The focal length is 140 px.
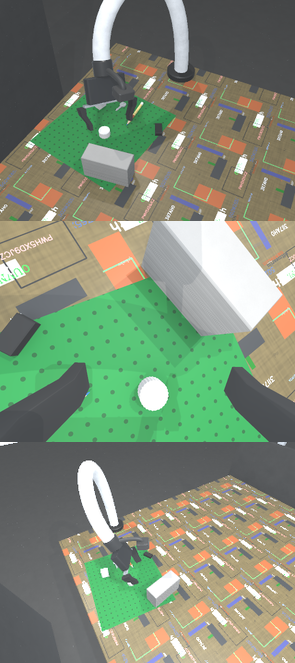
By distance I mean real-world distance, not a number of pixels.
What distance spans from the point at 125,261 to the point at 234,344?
0.18 meters

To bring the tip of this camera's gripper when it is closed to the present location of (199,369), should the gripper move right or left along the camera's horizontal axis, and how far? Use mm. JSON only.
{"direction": "right", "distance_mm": 59}

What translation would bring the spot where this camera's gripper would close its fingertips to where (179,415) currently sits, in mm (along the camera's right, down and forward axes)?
(31, 67, 66)

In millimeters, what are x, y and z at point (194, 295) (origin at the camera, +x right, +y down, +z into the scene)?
(45, -35, 137)

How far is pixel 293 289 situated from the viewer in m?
0.22

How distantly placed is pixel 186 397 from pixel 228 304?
0.397ft

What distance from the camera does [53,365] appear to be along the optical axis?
0.15 metres

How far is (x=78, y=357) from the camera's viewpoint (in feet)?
0.51

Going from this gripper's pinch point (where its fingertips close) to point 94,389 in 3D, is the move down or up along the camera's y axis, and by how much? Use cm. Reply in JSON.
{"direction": "down", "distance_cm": 2.9}

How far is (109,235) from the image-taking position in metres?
0.17

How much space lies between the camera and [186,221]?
11.0 cm

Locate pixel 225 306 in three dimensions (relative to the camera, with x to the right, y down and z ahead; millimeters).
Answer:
(64, -20, 117)

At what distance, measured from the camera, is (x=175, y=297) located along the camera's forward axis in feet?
0.54

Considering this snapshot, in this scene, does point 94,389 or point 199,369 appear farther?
point 199,369

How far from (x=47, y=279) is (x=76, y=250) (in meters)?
0.05

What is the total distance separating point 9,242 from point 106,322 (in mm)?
133

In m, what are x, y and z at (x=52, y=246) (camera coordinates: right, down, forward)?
(-0.107, -0.097, 0.160)

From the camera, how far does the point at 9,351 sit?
13.2 cm

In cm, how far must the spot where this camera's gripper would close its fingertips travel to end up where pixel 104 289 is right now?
12.0

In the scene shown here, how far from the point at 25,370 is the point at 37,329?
0.04 metres

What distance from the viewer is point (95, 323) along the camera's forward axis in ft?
0.53

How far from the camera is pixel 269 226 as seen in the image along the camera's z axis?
226 millimetres

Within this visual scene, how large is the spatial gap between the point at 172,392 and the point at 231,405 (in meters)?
0.08
